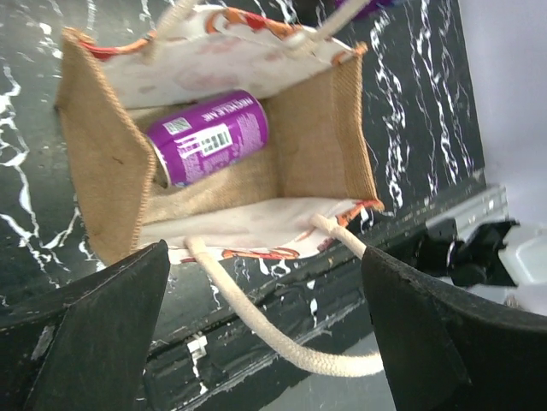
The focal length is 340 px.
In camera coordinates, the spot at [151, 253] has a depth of 5.0in.
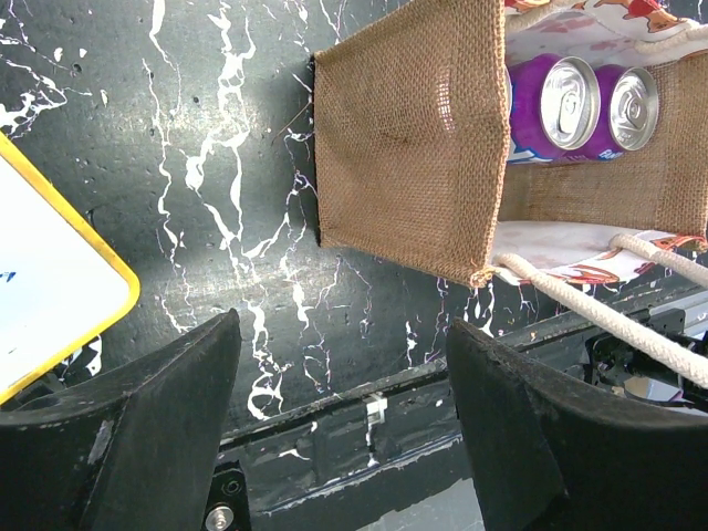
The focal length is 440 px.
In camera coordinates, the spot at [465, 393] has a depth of 4.8in.
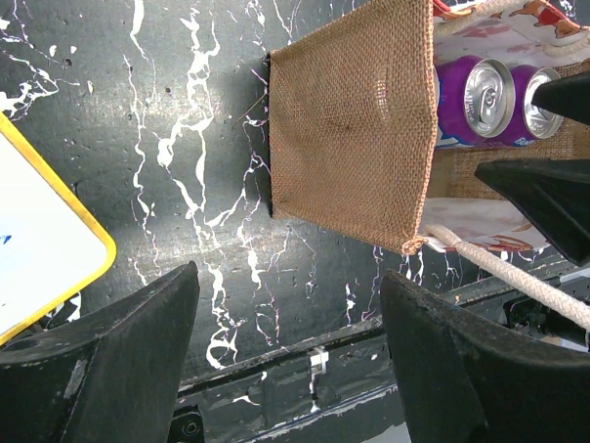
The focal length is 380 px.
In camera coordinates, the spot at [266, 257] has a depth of 13.0in.
